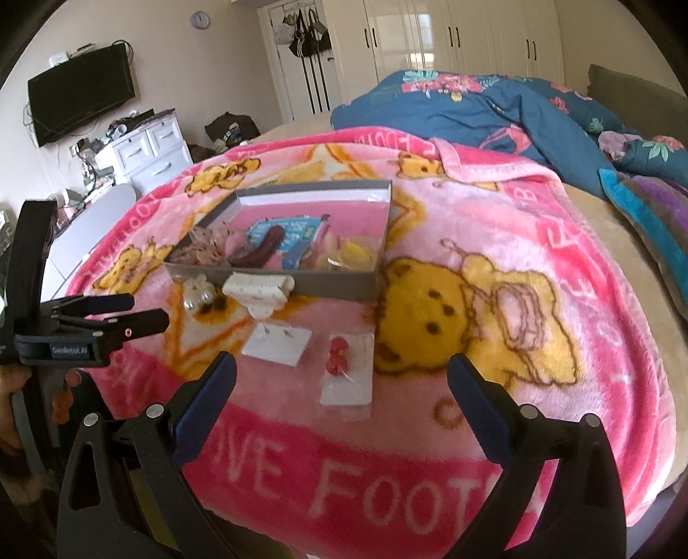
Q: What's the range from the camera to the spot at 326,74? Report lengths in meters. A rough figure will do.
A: Looks like 2.51 meters.
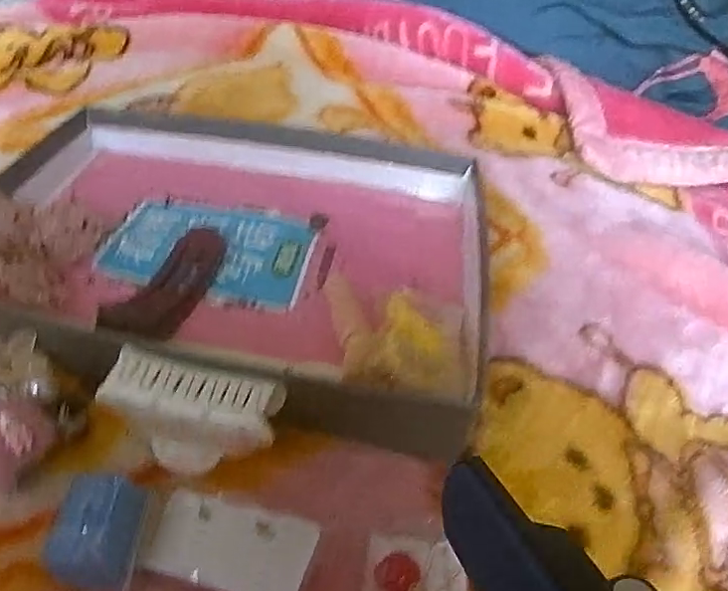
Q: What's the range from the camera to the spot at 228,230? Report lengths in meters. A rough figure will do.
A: Looks like 0.38 meters.
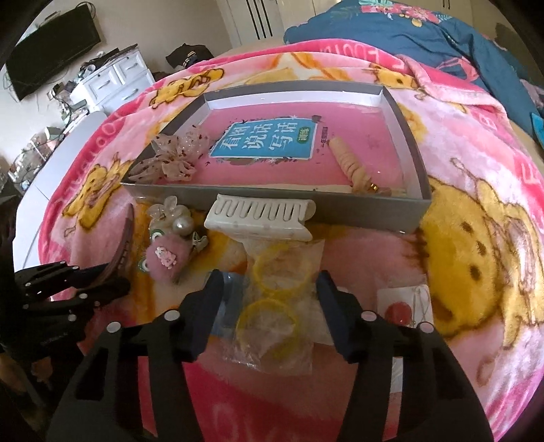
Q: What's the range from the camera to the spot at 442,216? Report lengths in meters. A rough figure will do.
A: Looks like 0.14 meters.
